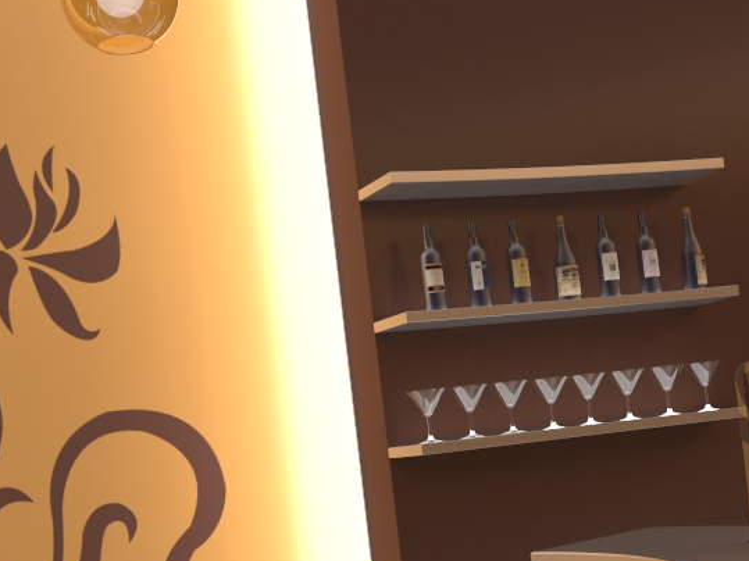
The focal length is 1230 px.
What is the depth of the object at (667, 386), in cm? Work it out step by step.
Edge pixels: (667, 364), (667, 413)
True size ≈ 17.2 cm
Size in pixels = 413 - 364 = 49 px
Depth = focal length · true size / size in pixels = 1230 · 17.2 / 49 = 431.8 cm
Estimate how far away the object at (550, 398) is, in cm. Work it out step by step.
Edge pixels: (550, 378), (550, 415)
True size ≈ 12.7 cm
Size in pixels = 415 - 378 = 37 px
Depth = focal length · true size / size in pixels = 1230 · 12.7 / 37 = 422.2 cm
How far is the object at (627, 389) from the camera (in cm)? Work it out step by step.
Edge pixels: (627, 369), (632, 418)
True size ≈ 17.0 cm
Size in pixels = √((632 - 627)² + (418 - 369)²) = 49 px
Depth = focal length · true size / size in pixels = 1230 · 17.0 / 49 = 426.7 cm
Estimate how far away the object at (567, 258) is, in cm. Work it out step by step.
Edge pixels: (561, 215), (570, 298)
True size ≈ 28.9 cm
Size in pixels = √((570 - 561)² + (298 - 215)²) = 83 px
Depth = focal length · true size / size in pixels = 1230 · 28.9 / 83 = 428.3 cm
